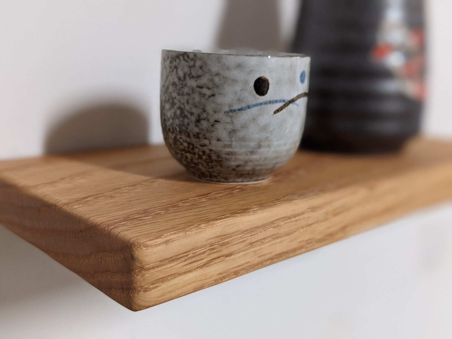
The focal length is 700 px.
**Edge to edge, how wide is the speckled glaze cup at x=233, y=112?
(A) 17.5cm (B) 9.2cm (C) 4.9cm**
(C)

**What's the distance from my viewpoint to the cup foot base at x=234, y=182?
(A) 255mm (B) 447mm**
(A)

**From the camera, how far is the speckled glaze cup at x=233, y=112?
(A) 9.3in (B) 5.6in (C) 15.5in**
(A)

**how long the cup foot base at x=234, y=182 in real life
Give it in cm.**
2.8cm

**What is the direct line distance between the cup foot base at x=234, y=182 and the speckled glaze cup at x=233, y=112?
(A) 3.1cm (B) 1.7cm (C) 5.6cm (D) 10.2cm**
(A)

